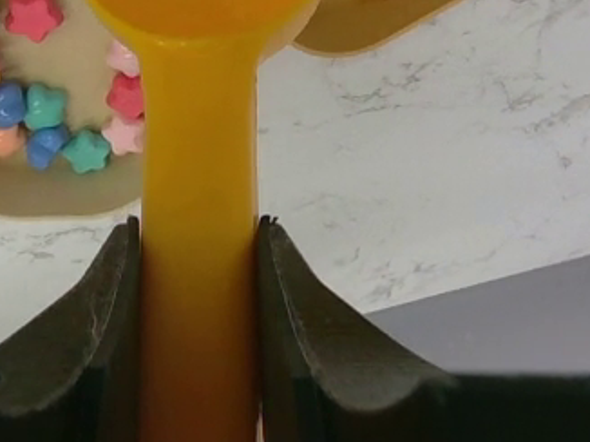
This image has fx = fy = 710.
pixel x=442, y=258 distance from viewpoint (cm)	51
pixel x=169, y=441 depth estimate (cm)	12
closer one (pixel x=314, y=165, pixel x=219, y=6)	pixel x=219, y=6
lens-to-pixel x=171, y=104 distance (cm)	12
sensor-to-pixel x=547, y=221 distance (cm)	52
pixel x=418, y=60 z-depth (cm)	37
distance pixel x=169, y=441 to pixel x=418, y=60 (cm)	29
